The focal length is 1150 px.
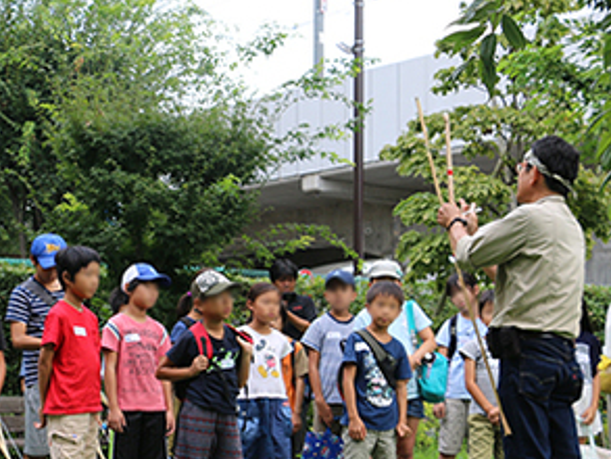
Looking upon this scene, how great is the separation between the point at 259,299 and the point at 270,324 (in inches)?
7.5

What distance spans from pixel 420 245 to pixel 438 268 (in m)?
0.54

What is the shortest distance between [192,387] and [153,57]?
66.2 ft

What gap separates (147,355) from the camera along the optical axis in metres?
7.38

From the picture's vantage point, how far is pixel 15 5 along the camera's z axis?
29.2 metres

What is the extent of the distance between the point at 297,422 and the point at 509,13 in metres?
6.73

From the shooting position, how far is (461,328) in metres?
8.59

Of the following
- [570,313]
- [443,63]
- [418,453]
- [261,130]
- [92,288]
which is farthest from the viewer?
[443,63]

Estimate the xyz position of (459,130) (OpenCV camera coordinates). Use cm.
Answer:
(208, -134, 1595)

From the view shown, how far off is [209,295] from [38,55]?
22.1 meters

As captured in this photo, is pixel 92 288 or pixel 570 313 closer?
pixel 570 313

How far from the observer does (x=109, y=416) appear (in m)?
6.96

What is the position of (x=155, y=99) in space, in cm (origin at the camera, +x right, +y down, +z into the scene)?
(-222, -192, 1698)

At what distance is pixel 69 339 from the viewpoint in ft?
22.5

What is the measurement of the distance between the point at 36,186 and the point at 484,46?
24.0m

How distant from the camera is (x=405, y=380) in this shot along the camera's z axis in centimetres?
776

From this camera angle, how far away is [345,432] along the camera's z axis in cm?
756

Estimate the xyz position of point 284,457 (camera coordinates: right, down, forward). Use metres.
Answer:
(-0.14, 1.53, 7.70)

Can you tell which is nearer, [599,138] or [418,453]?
[599,138]

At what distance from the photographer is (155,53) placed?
27004 millimetres

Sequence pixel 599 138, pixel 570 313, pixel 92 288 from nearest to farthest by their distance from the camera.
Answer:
1. pixel 599 138
2. pixel 570 313
3. pixel 92 288

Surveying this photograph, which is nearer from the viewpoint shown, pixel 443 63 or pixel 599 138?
pixel 599 138

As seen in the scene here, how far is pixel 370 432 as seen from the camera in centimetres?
752
